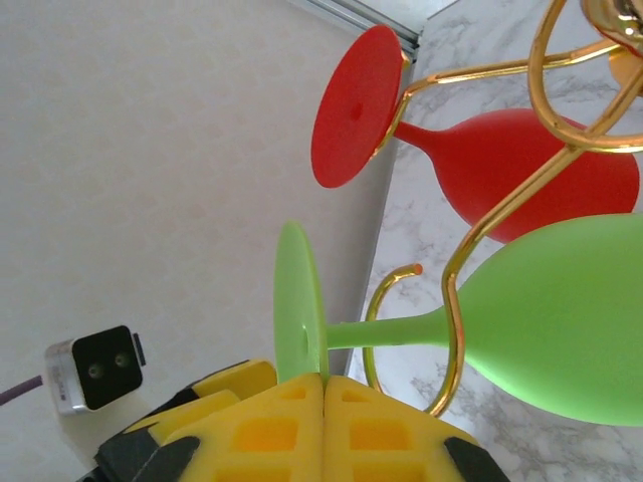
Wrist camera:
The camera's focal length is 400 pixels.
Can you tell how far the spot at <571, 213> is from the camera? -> It's roughly 21.5 cm from the lens.
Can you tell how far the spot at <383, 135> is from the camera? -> It's roughly 16.0 cm from the lens.
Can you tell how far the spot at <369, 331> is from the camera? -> It's roughly 13.2 cm from the lens.
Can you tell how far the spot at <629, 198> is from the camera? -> It's roughly 21.8 cm from the lens.
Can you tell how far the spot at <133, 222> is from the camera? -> It's roughly 59.1 cm from the lens.
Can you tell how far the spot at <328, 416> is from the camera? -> It's roughly 7.2 cm from the lens.
